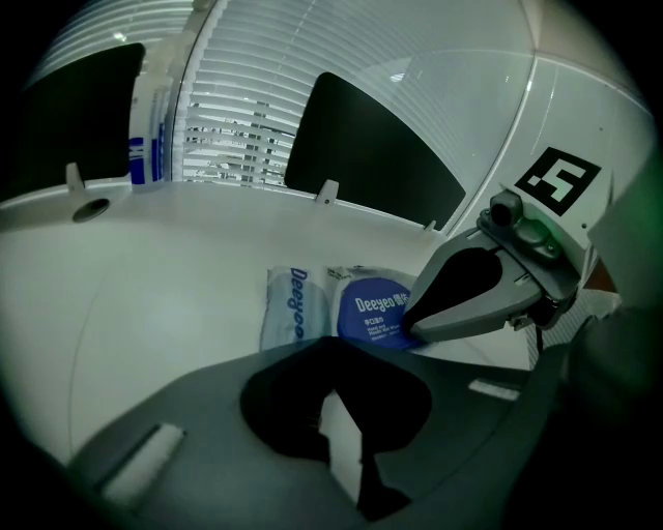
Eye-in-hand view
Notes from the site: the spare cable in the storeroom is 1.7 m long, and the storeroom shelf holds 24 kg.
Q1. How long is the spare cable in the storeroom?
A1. 1.7 m

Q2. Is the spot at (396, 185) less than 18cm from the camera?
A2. No.

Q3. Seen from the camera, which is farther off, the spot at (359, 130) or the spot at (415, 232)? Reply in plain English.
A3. I think the spot at (415, 232).

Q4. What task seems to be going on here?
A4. Grippers seem to be handling or sorting soft plastic packets on a white table.

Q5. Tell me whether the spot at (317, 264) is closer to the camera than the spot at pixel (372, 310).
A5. No.

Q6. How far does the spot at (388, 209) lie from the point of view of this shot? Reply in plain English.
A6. It's roughly 44.8cm from the lens.

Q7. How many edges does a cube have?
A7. 12 edges

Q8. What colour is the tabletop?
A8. The tabletop is white.

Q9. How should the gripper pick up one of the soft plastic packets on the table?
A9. Grip it gently near the middle so that the soft wrapping doesn't tear or slip.

